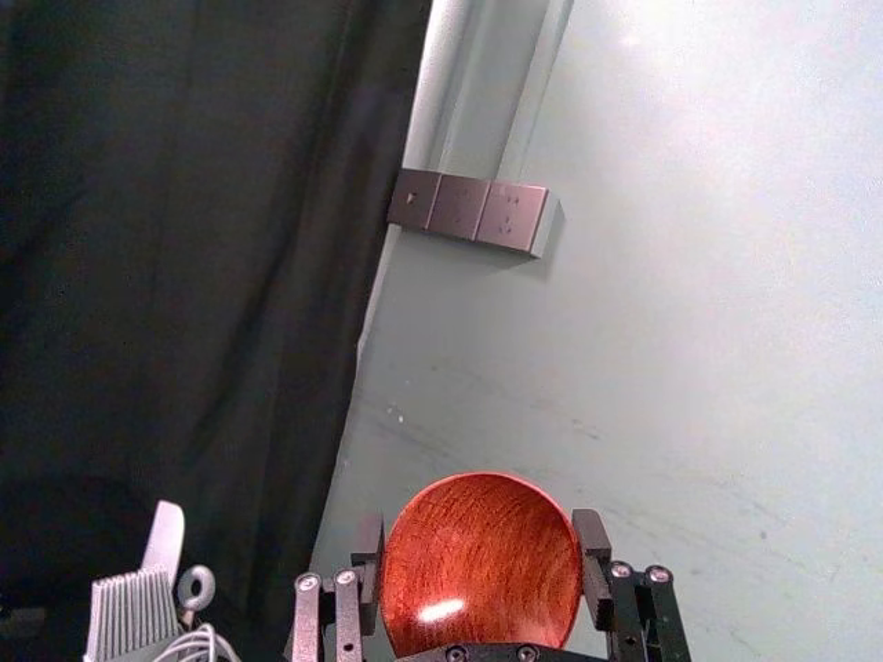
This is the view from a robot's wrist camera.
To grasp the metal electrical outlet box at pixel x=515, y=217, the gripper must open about 8.3 centimeters.
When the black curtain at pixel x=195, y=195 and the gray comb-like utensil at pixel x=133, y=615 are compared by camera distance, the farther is the black curtain.
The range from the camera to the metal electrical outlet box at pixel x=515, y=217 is 71.2 centimeters.
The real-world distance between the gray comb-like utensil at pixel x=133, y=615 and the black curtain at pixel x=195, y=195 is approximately 60.8 centimeters.
